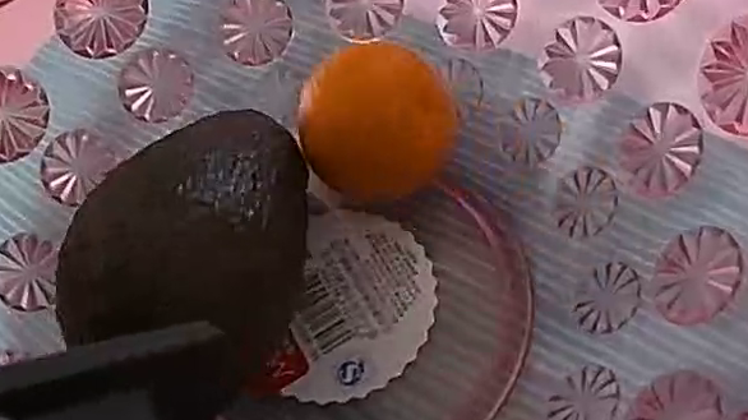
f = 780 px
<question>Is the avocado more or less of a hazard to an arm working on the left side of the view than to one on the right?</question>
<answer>more</answer>
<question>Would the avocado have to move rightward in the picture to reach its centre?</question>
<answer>yes</answer>
